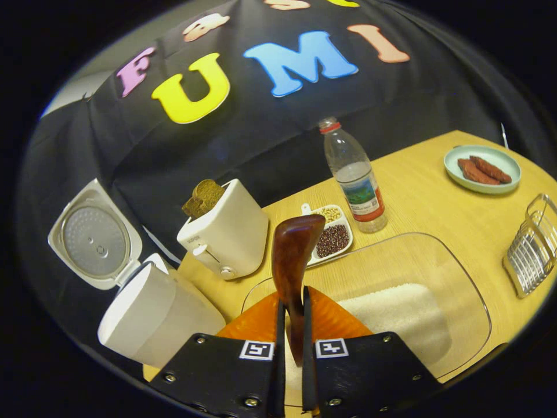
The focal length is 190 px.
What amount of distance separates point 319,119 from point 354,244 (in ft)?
1.819

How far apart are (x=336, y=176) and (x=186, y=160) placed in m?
0.677

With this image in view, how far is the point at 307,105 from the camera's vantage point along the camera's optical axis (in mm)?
598

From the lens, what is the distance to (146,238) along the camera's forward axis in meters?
0.823

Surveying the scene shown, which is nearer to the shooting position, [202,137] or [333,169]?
[333,169]

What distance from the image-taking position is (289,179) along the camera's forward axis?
0.769 m

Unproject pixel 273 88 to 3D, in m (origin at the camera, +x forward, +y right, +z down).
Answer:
(0.568, -0.029, -0.521)

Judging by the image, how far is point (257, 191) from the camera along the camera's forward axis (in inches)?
31.52

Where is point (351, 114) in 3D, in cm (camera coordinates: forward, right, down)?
(59.3, 27.5, -41.9)

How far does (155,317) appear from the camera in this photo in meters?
0.151

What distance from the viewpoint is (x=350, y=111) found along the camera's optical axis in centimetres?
58.6

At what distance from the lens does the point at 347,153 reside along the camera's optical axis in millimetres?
249

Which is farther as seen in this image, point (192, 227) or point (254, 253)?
point (254, 253)

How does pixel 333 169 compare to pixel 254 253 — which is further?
pixel 254 253

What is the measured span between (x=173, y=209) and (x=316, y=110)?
2.648 ft

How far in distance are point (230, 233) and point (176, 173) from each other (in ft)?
1.923

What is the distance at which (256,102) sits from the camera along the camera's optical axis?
60.2cm
